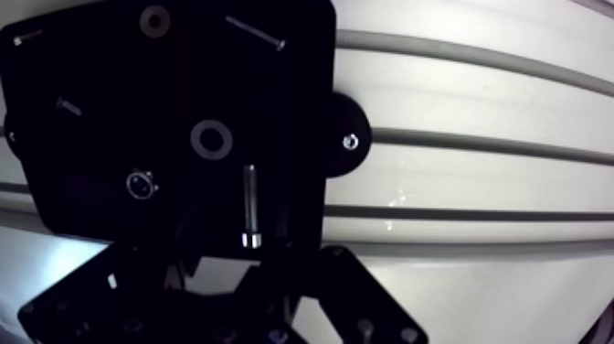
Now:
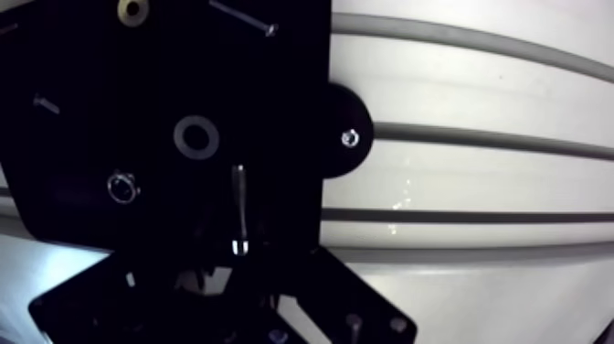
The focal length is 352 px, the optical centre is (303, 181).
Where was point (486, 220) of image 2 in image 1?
[476, 217]
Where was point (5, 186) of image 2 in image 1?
[24, 183]
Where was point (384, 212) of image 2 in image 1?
[381, 209]
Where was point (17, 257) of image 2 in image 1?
[28, 250]
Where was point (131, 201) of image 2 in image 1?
[148, 198]
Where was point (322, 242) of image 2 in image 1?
[324, 237]
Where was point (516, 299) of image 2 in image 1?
[506, 293]
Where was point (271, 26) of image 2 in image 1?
[282, 41]
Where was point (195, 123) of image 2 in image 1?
[210, 126]
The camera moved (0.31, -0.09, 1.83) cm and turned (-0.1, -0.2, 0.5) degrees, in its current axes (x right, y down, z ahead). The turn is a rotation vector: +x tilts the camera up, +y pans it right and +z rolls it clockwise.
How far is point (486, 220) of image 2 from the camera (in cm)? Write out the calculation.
In image 1: (476, 217)
Lens distortion: too large to triangulate
Estimated depth ≈ 19.0 cm
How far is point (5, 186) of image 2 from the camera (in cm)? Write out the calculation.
In image 1: (24, 183)
Lens distortion: too large to triangulate
Estimated depth ≈ 19.3 cm
